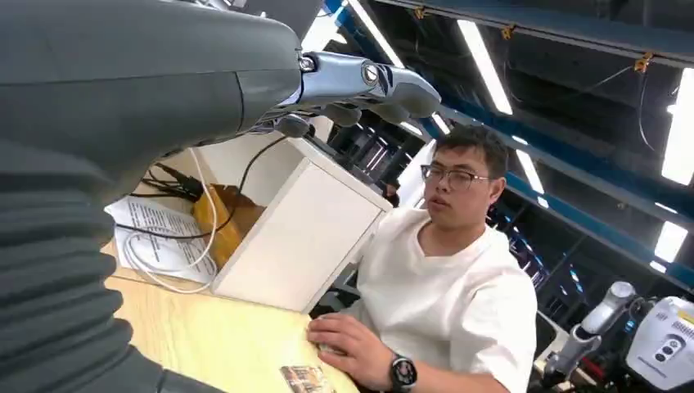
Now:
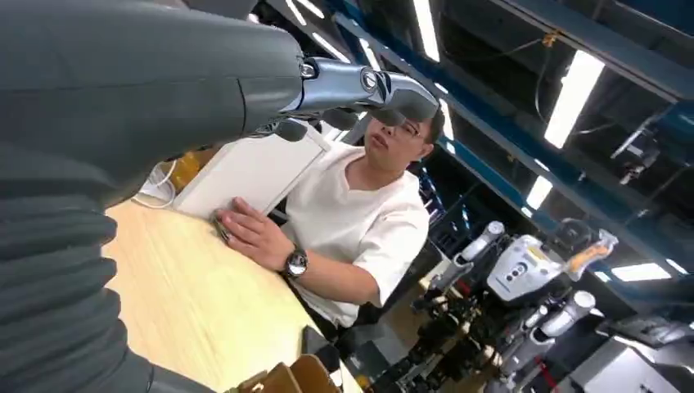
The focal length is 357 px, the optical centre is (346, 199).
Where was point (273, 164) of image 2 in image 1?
[325, 230]
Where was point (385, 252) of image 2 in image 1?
[478, 330]
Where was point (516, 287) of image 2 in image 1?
[675, 370]
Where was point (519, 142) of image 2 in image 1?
[629, 185]
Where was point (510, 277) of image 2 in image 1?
[661, 356]
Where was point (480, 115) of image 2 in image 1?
[572, 162]
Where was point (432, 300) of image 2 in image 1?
[553, 388]
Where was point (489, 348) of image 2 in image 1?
out of view
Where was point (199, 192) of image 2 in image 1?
[240, 268]
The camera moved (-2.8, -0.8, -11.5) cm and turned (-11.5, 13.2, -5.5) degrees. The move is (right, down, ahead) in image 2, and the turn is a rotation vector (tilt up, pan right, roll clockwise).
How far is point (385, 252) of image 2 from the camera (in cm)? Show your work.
Match in image 1: (478, 330)
Lens distortion: small
Corrected for the turn = (478, 330) rotated by (11.5, -13.2, 5.5) degrees = (378, 256)
Shift in x = 378 - 385 = -7 px, too small to triangulate
Estimated depth ~ 87.3 cm
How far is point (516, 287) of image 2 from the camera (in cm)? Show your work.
Match in image 1: (675, 370)
Lens distortion: small
Corrected for the turn = (675, 370) rotated by (11.5, -13.2, 5.5) degrees = (522, 291)
Shift in x = 522 - 516 = 6 px, too small to triangulate
Estimated depth ~ 182.7 cm
